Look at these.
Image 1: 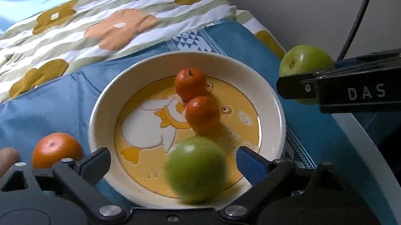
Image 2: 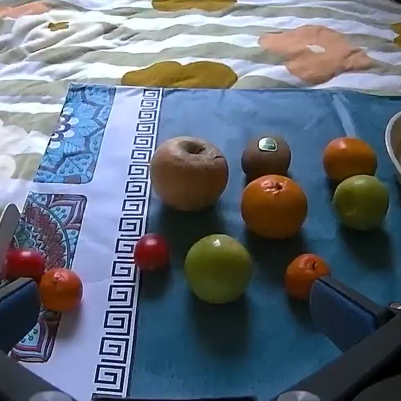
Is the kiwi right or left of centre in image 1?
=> Left.
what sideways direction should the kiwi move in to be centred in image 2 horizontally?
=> Left.
